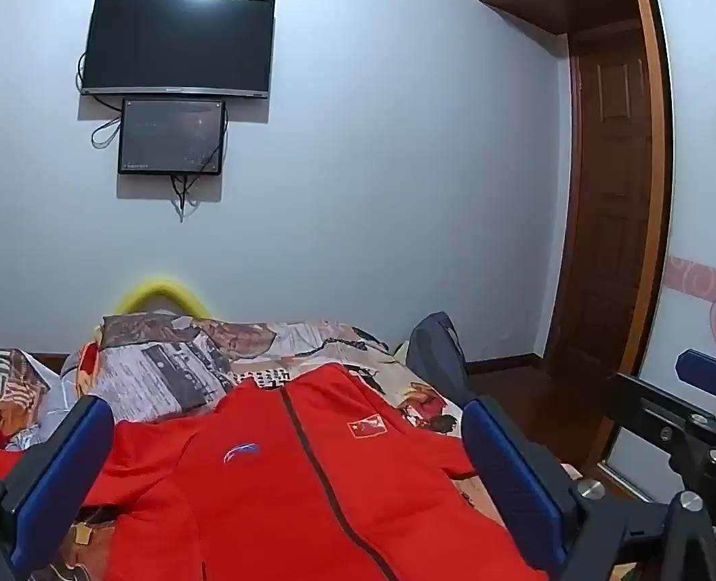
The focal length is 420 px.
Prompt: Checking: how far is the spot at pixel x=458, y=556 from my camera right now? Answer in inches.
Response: 14.1

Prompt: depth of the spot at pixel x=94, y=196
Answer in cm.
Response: 127.7

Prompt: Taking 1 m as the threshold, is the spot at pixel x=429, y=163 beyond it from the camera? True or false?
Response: true

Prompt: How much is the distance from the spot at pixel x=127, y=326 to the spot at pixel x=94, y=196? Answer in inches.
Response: 33.5

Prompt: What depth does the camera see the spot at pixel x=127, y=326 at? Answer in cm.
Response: 74.1

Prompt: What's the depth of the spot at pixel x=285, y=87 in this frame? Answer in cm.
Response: 150.5

